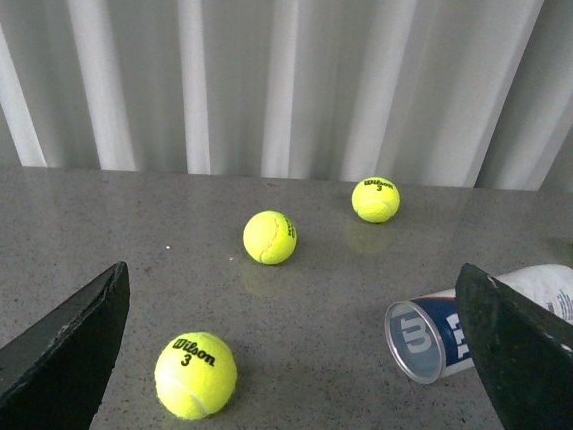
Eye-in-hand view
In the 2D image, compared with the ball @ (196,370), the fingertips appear higher.
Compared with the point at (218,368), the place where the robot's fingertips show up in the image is higher.
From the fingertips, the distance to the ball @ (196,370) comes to 0.248 m.
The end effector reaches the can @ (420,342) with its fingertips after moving 0.165 m to the right, 0.266 m down and 0.201 m forward.
